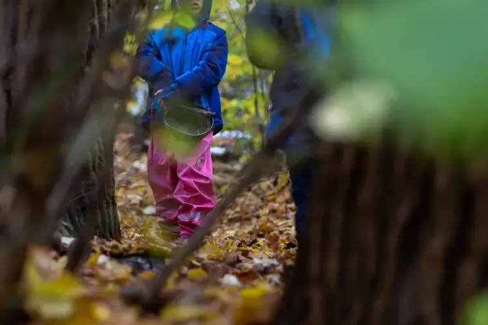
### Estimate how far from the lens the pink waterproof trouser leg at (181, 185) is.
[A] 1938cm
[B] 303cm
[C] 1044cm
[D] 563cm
[B] 303cm

